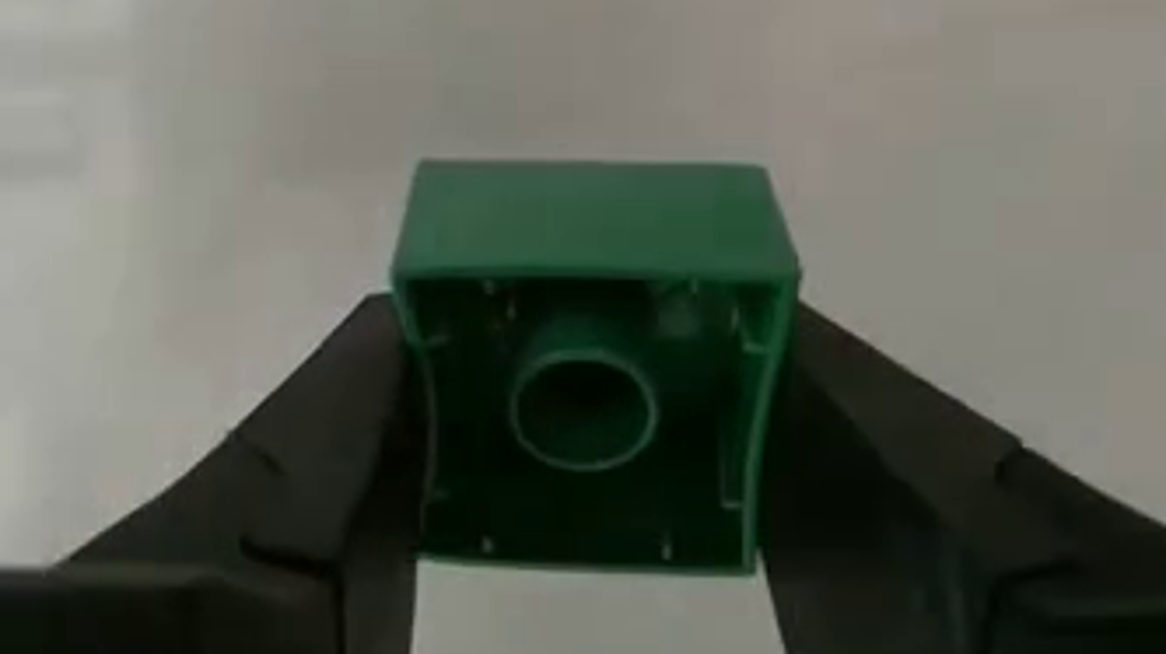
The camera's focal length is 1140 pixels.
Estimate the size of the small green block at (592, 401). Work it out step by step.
Physical size ≈ 3.5 cm
Opposite edges: (589, 565), (597, 167)
Size in the image = √((597 − 589)² + (565 − 167)²) = 398 px
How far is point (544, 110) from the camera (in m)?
0.161
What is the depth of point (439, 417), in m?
0.094
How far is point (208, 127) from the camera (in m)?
0.154
